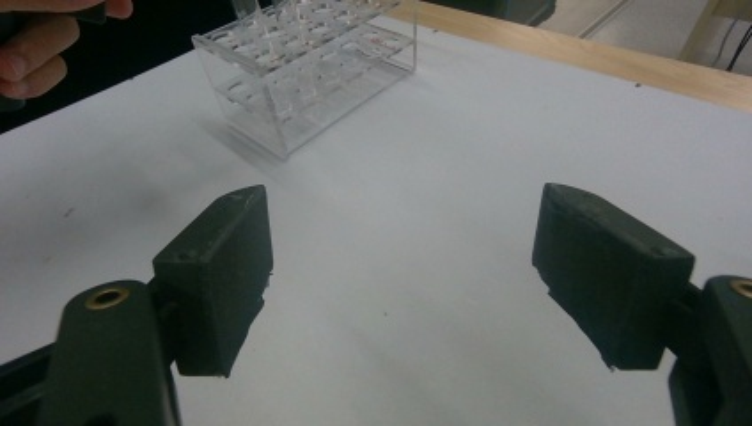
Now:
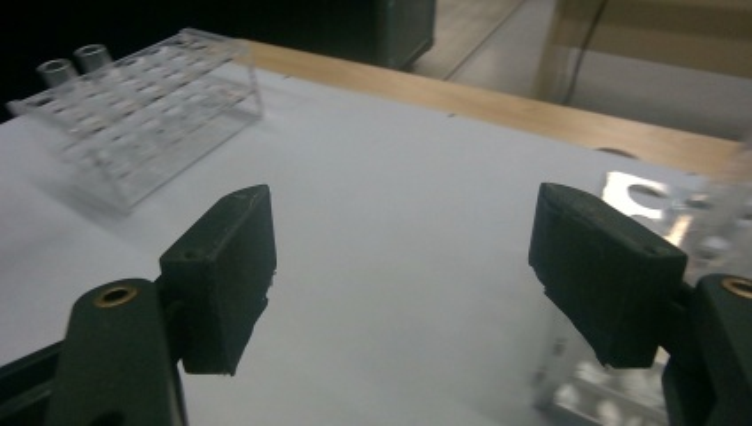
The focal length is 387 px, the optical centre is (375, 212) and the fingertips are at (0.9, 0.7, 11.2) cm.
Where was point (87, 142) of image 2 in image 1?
[252, 83]
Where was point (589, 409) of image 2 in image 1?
out of view
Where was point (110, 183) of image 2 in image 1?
[270, 127]
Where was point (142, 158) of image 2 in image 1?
[303, 104]
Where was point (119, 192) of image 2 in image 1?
[278, 137]
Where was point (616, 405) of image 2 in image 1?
out of view
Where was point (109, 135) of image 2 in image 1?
[274, 77]
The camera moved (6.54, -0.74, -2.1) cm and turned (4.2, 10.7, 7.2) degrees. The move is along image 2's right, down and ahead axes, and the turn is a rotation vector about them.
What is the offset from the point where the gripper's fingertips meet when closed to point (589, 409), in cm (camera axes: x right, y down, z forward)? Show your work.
In image 1: out of view, so can't triangulate
Depth by eye ≈ 16.7 cm
Right of the camera = (x − centre x) × depth ÷ focal length = (589 − 375) × 16.7 ÷ 387 = 9.2 cm
Down from the camera = (y − centre y) × depth ÷ focal length = (409 − 212) × 16.7 ÷ 387 = 8.5 cm
Offset = (right, down, depth) − fingertips = (9.2, 8.5, 16.7) − (0.9, 0.7, 11.2) = (8.3, 7.8, 5.5) cm
Would closing now pinch that exact spot? no
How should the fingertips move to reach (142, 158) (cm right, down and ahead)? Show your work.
In image 1: (303, 104)
Lens distortion: small
With the camera's turn undone = (303, 104) rotated by (-4.2, -10.7, -7.2) degrees = (215, 144)
Shift in x = 215 − 142 = 73 px
Pixels from centre = 215 − 375 = -160 px
Depth = (focal length × move right − pixels from centre × move ahead) ÷ shift = (387 × 6.54 − (-160) × (-2.1)) ÷ 73 = (2530.98 − 336) ÷ 73 = 2194.98 ÷ 73 = 30.1 cm
Right of the camera = (x − centre x) × depth ÷ focal length = (142 − 375) × 30.1 ÷ 387 = -18.1 cm
Down from the camera = (y − centre y) × depth ÷ focal length = (158 − 212) × 30.1 ÷ 387 = -4.2 cm
Offset = (right, down, depth) − fingertips = (-18.1, -4.2, 30.1) − (0.9, 0.7, 11.2) = (-19.0, -4.9, 18.9) cm
Would closing now pinch that exact spot? no
